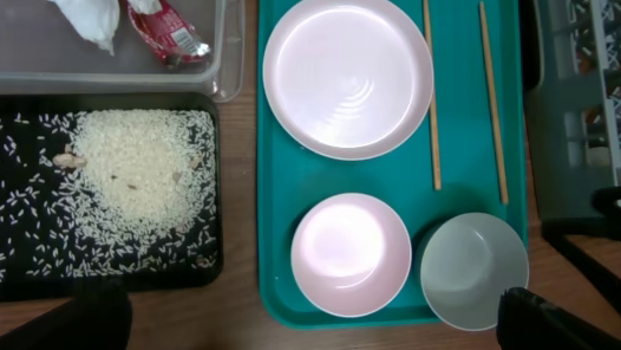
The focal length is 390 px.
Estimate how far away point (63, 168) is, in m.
0.38
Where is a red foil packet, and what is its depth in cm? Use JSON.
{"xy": [169, 34], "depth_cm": 39.2}
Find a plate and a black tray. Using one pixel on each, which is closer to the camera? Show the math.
Plate: pixel (347, 64), depth ≈ 42.7 cm
Black tray: pixel (20, 287), depth ≈ 37.0 cm
Depths: 37.0 < 42.7
Closer: black tray
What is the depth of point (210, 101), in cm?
39.1
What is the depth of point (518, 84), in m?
0.45
